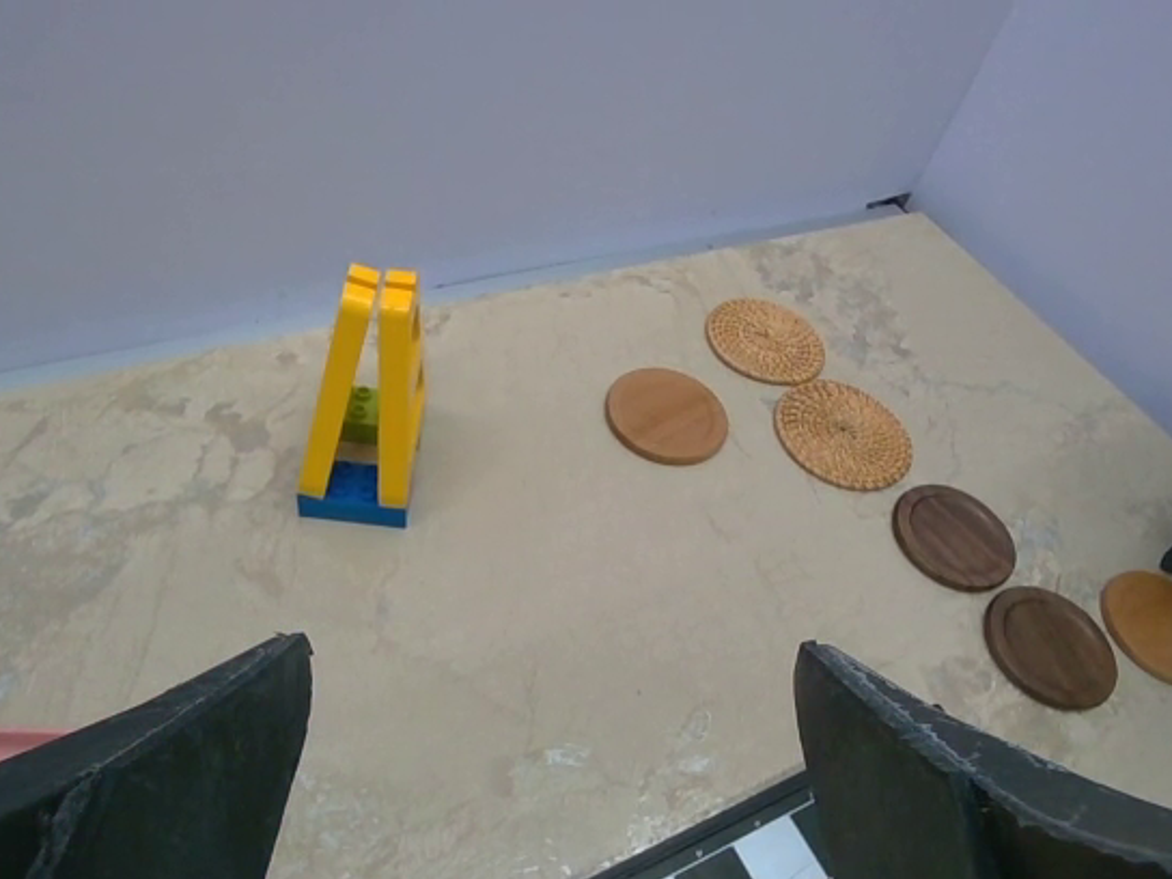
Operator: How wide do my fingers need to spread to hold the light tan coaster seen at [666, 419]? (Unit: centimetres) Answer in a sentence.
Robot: A gripper closing on the light tan coaster seen at [666, 419] needs an opening of about 8.9 centimetres.
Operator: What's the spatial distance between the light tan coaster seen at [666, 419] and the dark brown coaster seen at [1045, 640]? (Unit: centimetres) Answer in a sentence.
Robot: Measured point to point, the light tan coaster seen at [666, 419] and the dark brown coaster seen at [1045, 640] are 29.4 centimetres apart.
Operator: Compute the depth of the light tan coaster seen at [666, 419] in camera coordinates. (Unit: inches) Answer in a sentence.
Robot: In this image, the depth of the light tan coaster seen at [666, 419] is roughly 23.9 inches.
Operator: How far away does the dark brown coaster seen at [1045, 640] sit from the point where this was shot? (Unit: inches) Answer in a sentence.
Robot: The dark brown coaster seen at [1045, 640] is at a depth of 21.6 inches.
